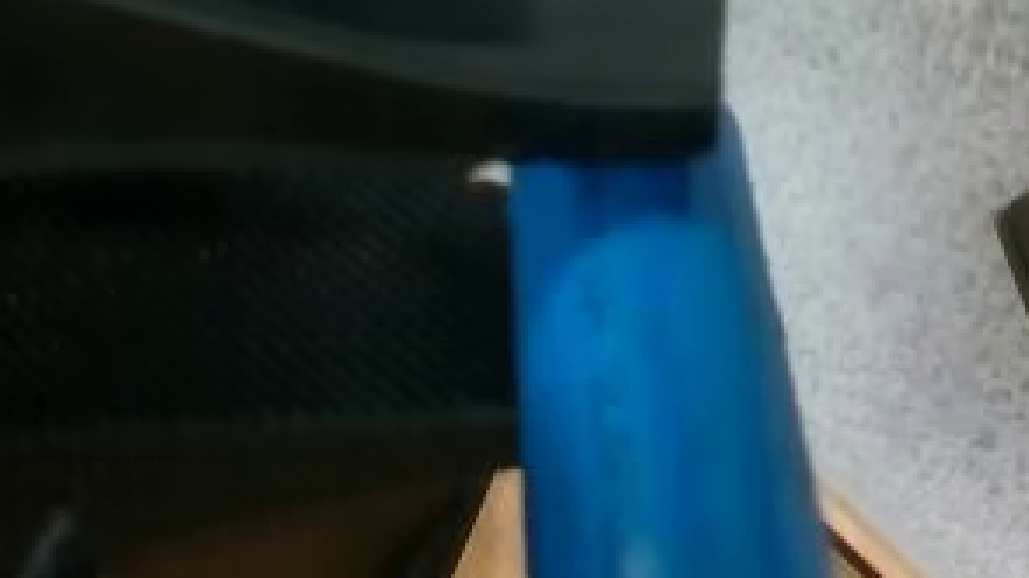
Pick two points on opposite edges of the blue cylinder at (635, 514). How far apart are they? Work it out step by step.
Real span ~ 1.7 cm
Endpoints: (530, 535), (808, 482)
Span in pixels = sqrt((808 - 530)**2 + (535 - 482)**2) = 283 px
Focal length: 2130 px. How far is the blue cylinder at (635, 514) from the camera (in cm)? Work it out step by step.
Depth = focal length * real span / span in pixels = 2130 * 1.7 / 283 = 12.8 cm
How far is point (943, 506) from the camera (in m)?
0.368
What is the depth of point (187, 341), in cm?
16.0
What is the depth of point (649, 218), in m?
0.147
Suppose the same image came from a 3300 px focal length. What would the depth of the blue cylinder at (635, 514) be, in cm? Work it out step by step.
Depth = focal length * real span / span in pixels = 3300 * 1.7 / 283 = 19.8 cm
